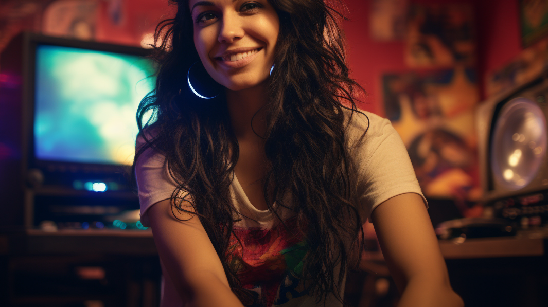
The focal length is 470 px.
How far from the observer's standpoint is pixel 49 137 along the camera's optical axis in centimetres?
160

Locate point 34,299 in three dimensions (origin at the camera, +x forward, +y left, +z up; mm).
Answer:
(1430, 741, -451)

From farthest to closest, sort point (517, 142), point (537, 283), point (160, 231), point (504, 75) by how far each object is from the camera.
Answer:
point (504, 75)
point (517, 142)
point (537, 283)
point (160, 231)

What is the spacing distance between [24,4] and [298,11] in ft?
9.38

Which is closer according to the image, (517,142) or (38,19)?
(517,142)

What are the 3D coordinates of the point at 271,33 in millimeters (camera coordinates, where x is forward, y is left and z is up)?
(918, 6, 236)

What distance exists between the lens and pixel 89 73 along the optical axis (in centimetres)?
170

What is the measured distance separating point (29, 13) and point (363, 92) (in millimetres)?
2848

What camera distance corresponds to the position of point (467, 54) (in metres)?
3.36

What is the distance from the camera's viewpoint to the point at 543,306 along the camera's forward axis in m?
1.40

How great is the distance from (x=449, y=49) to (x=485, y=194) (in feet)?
5.85

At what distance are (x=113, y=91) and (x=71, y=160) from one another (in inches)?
11.9

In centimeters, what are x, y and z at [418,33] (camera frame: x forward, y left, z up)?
(337, -102, 85)

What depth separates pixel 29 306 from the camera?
4.71 ft

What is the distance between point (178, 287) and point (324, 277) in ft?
0.89

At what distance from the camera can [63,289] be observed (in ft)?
4.88

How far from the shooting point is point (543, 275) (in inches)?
55.0

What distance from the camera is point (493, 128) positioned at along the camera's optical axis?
1.88 meters

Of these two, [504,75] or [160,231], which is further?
[504,75]

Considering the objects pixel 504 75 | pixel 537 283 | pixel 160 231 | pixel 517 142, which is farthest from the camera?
pixel 504 75

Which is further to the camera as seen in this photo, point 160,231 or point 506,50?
point 506,50

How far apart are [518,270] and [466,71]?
2206 millimetres

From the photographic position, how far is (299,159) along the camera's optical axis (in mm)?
930
